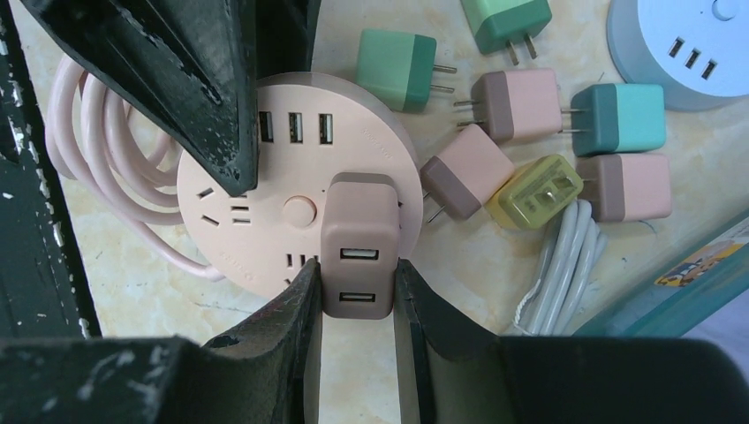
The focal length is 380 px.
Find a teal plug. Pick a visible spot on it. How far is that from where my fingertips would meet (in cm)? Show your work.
Where the fingertips would meet: pixel (364, 267), depth ≈ 14.9 cm
Teal plug: pixel (622, 119), depth ≈ 22.7 cm
Forward = object depth − fingertip depth = 22.7 − 14.9 = 7.8 cm
Right of the fingertips ≈ 15.2 cm
Down from the fingertips ≈ -7.7 cm
Straight-line distance = √(forward² + right² + down²) = √(7.8² + 15.2² + (-7.7)²) = 18.7 cm
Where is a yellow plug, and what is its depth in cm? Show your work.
Position in the image: (534, 189)
Opposite edges: (498, 224), (569, 164)
Size in the image = √((569 − 498)² + (224 − 164)²) = 93 px
Real size ≈ 5.2 cm
Depth = focal length × real size / size in the image = 380 × 5.2 / 93 = 21.2 cm
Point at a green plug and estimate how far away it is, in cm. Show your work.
Position in the image: (397, 70)
Opposite edges: (401, 110), (410, 33)
Size in the image = √((410 − 401)² + (110 − 33)²) = 78 px
Real size ≈ 4.4 cm
Depth = focal length × real size / size in the image = 380 × 4.4 / 78 = 21.4 cm
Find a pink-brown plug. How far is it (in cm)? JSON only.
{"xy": [358, 231], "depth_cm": 12.3}
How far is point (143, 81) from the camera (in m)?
0.13
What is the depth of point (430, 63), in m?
0.22
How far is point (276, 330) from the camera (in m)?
0.08
